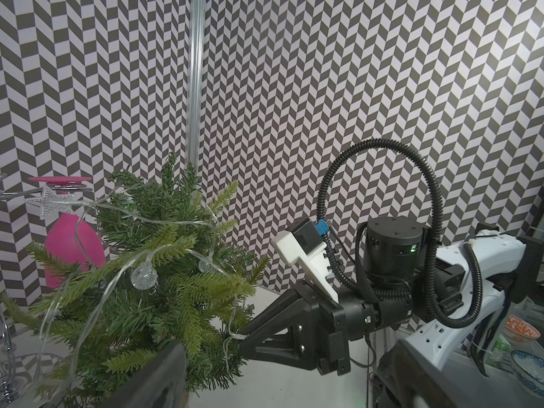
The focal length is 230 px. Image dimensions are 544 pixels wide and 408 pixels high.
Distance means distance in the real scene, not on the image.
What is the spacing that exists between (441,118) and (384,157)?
0.495 feet

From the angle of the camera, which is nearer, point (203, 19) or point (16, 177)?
point (16, 177)

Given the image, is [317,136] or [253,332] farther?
[317,136]

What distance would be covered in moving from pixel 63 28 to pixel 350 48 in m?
0.643

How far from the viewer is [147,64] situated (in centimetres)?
61.7

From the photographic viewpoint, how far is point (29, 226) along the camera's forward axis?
460mm

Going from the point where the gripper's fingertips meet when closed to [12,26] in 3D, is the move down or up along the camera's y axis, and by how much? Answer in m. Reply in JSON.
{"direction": "up", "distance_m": 0.339}

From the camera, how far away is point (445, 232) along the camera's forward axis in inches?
24.81

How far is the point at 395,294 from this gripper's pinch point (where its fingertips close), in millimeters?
213

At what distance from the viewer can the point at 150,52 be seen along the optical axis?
0.616m

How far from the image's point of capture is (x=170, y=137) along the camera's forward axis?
743 mm

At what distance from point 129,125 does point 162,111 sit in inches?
4.77

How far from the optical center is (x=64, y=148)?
19.32 inches

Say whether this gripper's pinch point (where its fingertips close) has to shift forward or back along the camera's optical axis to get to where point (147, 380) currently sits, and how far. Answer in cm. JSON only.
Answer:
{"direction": "back", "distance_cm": 3.0}

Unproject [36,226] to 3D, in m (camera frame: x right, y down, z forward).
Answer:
(-0.503, 0.046, 0.469)

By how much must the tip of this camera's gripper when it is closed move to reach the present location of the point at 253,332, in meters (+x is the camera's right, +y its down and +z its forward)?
(-0.017, 0.077, 0.147)

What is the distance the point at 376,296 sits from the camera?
24.5 centimetres

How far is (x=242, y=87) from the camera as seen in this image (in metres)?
0.722

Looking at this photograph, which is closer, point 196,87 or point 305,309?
point 305,309

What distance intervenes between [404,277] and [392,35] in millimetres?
588

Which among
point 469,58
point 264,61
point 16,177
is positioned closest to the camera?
point 16,177

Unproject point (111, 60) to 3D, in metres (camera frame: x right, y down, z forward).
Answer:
(-0.382, -0.318, 0.533)

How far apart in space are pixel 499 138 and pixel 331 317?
0.634m

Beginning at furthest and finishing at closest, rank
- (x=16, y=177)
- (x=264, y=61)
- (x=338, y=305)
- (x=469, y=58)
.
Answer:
(x=264, y=61) → (x=469, y=58) → (x=16, y=177) → (x=338, y=305)

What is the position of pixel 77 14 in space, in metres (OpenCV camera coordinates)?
(-0.398, -0.363, 0.459)

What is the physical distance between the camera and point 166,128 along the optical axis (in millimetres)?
722

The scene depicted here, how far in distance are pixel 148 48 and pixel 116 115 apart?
0.193 metres
